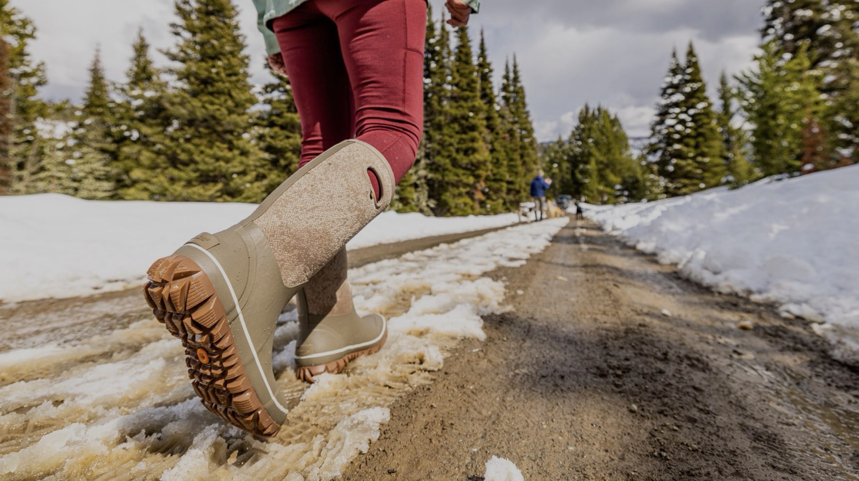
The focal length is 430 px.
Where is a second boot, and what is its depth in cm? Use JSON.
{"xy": [333, 324], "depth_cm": 78.5}
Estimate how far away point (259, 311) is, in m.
0.547
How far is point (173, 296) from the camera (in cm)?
46.6
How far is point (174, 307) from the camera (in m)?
0.472
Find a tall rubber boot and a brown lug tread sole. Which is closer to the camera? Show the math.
Tall rubber boot: at (262, 279), depth ≈ 54.3 cm
Brown lug tread sole: at (205, 342), depth ≈ 49.0 cm
Comparison: 49.0 < 54.3
Closer to the camera: brown lug tread sole
